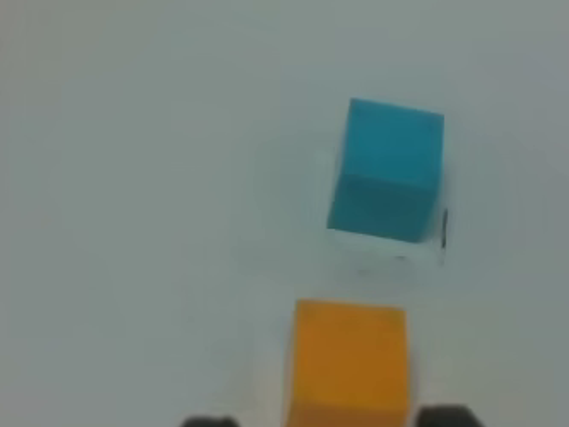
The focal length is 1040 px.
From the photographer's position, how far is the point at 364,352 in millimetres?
357

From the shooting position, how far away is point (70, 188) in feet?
1.434

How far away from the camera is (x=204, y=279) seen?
417mm

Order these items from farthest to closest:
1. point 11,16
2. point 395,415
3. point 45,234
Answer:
1. point 11,16
2. point 45,234
3. point 395,415

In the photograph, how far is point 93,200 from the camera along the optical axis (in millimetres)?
435

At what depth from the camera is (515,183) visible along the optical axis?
0.470 metres

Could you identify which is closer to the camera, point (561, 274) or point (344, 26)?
point (561, 274)

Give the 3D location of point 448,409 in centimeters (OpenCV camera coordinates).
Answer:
(6.2, 7.4, 39.4)

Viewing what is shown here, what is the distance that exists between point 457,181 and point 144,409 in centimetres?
17.7

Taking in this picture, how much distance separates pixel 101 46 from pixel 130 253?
0.397 feet

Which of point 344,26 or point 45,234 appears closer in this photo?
point 45,234

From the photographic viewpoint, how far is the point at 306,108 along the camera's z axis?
0.482 m

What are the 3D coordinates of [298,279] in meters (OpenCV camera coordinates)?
(0.006, 0.027, 0.423)

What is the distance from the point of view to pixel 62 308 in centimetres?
40.1

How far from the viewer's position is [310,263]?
1.406 feet

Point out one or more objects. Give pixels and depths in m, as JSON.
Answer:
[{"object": "orange cube", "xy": [347, 378], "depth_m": 0.350}, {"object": "blue cube", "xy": [387, 173], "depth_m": 0.410}]

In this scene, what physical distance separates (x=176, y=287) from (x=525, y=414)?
14.3 cm

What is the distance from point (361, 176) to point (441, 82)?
0.382ft
